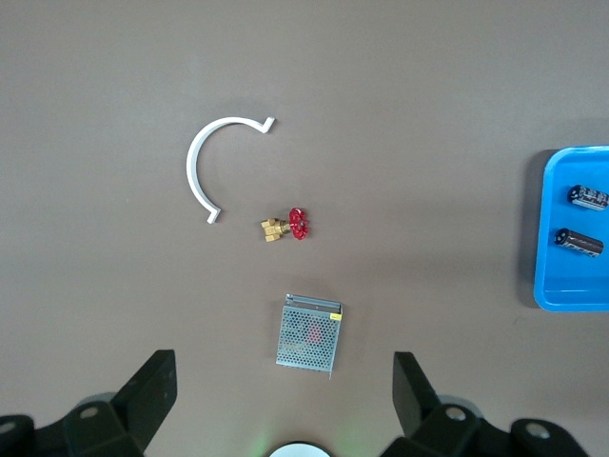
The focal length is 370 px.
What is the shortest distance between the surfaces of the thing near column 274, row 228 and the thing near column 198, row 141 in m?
0.069 meters
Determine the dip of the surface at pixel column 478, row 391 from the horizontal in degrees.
0°
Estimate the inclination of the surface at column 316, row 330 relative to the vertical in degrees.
87°
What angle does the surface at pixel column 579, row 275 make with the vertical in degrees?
90°
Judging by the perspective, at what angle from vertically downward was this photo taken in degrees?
11°
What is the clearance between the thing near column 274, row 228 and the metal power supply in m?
0.102 meters
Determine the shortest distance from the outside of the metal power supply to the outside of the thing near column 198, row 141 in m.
0.177 meters
